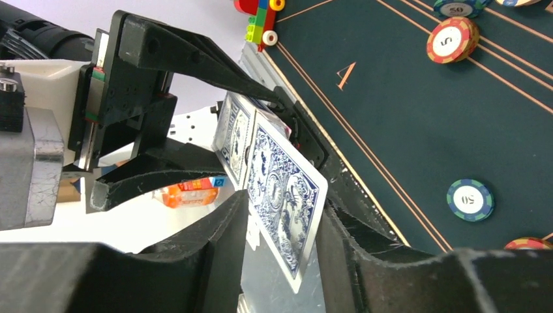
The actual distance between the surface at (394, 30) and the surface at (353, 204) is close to 23.3 cm.
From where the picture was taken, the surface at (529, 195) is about 23.7 cm away.
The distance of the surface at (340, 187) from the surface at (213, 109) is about 22.3 cm.
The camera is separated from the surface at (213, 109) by 42.2 cm.
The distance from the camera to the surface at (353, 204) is 40.9 cm.
